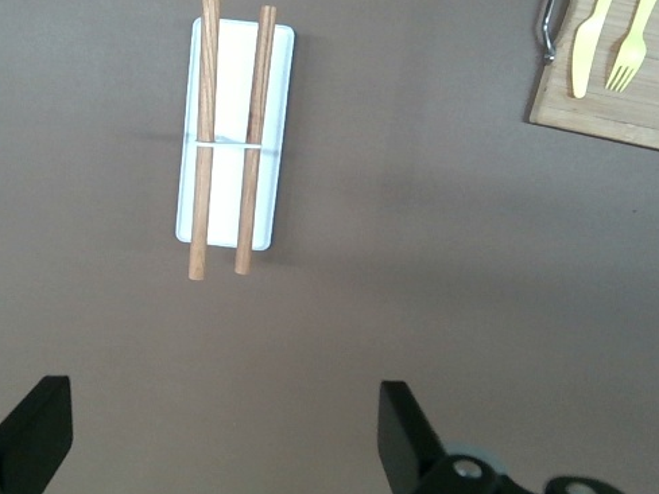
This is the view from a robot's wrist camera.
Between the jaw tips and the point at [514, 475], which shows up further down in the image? The point at [514, 475].
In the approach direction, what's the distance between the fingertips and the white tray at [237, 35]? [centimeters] 38.0cm.
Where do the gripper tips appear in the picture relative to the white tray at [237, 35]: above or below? Below.
